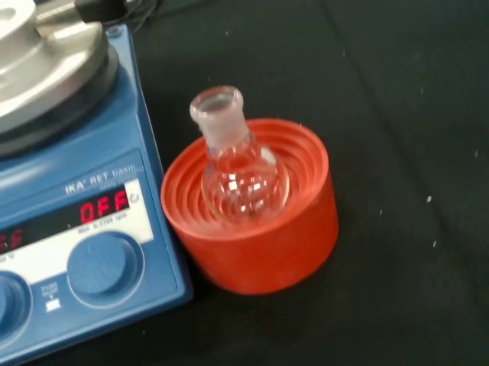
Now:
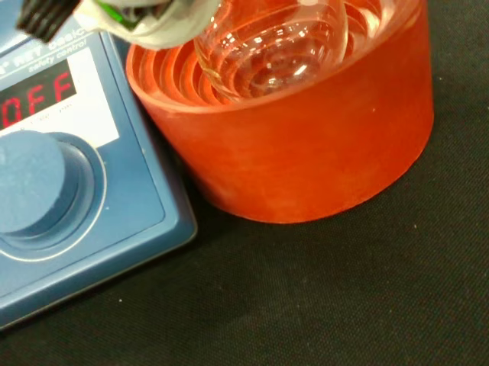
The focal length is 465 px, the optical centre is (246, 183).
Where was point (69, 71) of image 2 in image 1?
[125, 192]
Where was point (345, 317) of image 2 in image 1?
[271, 353]
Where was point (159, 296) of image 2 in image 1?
[167, 332]
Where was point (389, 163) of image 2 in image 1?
[305, 266]
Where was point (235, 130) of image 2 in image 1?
[220, 248]
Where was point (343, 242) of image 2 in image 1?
[276, 309]
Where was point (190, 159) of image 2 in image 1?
[193, 254]
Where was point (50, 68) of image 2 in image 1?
[113, 189]
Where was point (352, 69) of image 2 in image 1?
[282, 225]
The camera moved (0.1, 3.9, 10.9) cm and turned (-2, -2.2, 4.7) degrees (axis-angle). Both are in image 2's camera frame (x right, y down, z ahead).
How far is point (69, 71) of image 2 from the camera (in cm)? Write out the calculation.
Match in image 1: (125, 192)
Lens distortion: small
Without the rotation = (125, 192) rotated by (2, 2.2, -4.7) degrees = (144, 185)
Parallax in y = 185 − 71 = 114 px
Pixels from centre = 185 − 183 = 2 px
Depth = (focal length × move down − pixels from centre × move ahead) ÷ parallax = (465 × 3.9 − 2 × 10.9) ÷ 114 = (1813.5 − 21.8) ÷ 114 = 1791.7 ÷ 114 = 15.7 cm
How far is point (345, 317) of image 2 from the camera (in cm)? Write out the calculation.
Match in image 1: (271, 353)
Lens distortion: small
Without the rotation = (271, 353) rotated by (2, 2.2, -4.7) degrees = (302, 332)
Parallax in x = 302 − 345 = -43 px
Pixels from centre = 302 − 246 = 56 px
Depth = (focal length × move right − pixels from centre × move ahead) ÷ parallax = (465 × 0.1 − 56 × 10.9) ÷ (-43) = (46.5 − 610.4) ÷ (-43) = -563.9 ÷ (-43) = 13.1 cm
